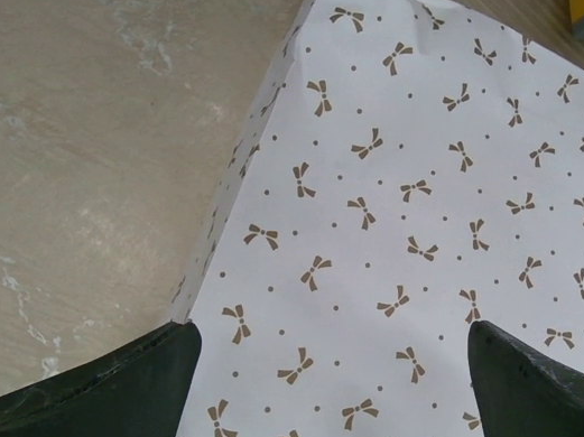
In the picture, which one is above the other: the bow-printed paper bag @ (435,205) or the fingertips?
the bow-printed paper bag @ (435,205)
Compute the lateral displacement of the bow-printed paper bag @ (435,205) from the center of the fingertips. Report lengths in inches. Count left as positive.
-2.0
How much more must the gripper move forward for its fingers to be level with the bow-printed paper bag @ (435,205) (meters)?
0.113
